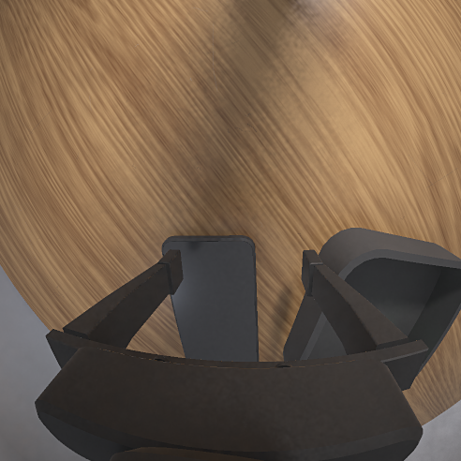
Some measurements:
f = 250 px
[INFO] fingertip distance (the spot at pixel (147, 197)): 3.4 inches
[INFO] gripper advance to level with the tray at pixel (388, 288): 1.2 inches
[INFO] TCP correction for the tray: 5.0 inches right, 1.6 inches down
[INFO] lateral gap from the gripper to the phone: 0.8 inches left
[INFO] fingertip-to-spot at pixel (200, 200) distance: 2.2 inches
